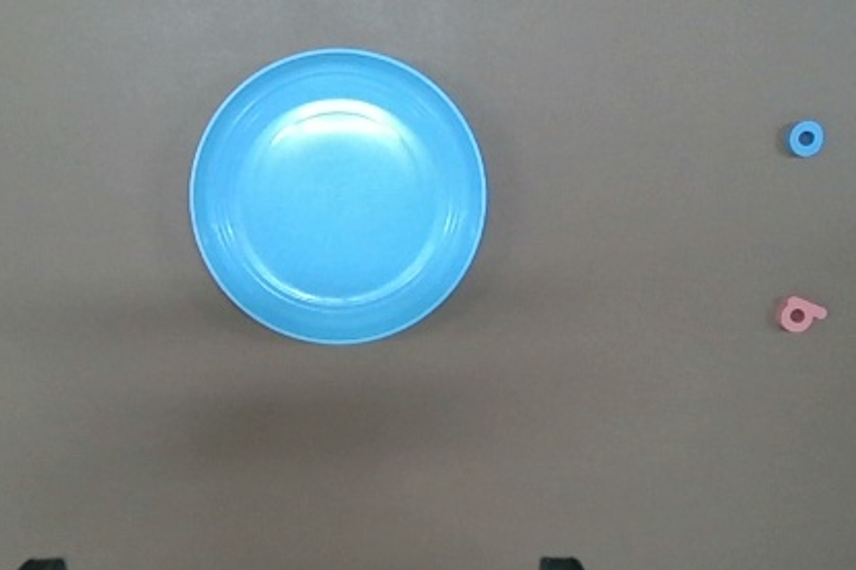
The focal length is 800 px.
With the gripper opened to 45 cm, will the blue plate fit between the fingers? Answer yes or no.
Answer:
yes
